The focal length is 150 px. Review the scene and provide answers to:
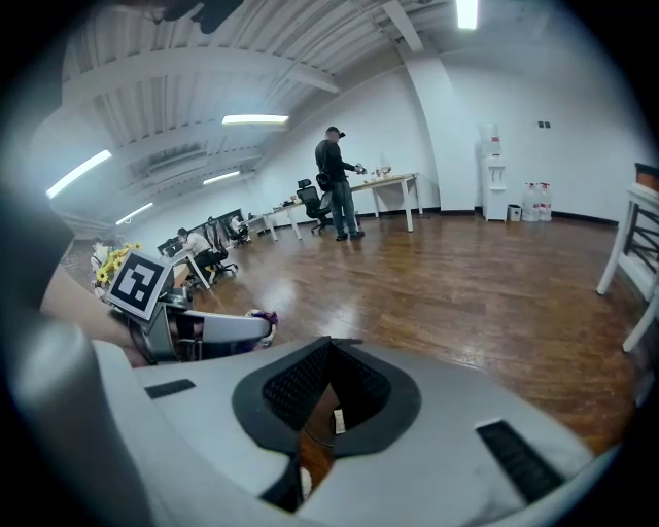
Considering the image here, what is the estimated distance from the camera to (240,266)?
9.913 ft

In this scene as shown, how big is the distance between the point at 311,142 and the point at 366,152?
146.2 centimetres

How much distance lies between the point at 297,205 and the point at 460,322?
319.9 cm

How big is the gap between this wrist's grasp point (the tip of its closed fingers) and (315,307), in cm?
116.1

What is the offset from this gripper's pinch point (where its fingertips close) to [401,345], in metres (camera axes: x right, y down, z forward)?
(0.381, 0.379, 0.617)

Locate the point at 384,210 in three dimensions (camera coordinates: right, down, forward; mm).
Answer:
(1129, -1083, 3029)

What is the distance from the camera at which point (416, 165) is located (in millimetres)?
2182

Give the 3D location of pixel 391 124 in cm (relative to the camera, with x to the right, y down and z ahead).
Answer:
(104.4, -234.3, 200.9)

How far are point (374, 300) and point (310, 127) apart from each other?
3.922 m

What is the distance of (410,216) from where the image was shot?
1.903m

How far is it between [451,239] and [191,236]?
3786 mm

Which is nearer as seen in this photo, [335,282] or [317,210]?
[335,282]

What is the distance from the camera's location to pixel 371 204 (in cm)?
313.8

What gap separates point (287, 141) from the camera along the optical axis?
3.503 metres

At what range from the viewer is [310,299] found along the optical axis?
1.341 meters

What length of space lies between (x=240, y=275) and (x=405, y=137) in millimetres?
3647

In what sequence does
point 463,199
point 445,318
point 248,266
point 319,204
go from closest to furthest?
point 445,318 → point 463,199 → point 248,266 → point 319,204

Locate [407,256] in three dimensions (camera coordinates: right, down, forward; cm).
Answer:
(76.5, -6.2, 145.0)

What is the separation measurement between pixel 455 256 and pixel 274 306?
1.741 metres

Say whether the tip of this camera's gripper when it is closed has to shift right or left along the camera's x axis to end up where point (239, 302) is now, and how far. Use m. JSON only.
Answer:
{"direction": "left", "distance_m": 1.063}

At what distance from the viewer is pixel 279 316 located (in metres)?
1.246

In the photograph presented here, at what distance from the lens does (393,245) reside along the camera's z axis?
5.766ft

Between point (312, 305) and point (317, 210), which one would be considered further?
point (317, 210)

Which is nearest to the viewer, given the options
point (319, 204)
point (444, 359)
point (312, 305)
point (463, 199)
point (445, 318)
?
point (444, 359)

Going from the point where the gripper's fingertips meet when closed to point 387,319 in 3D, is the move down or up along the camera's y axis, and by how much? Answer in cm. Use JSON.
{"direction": "down", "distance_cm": 29.6}

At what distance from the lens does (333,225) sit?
3526 millimetres

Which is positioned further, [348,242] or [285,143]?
[285,143]
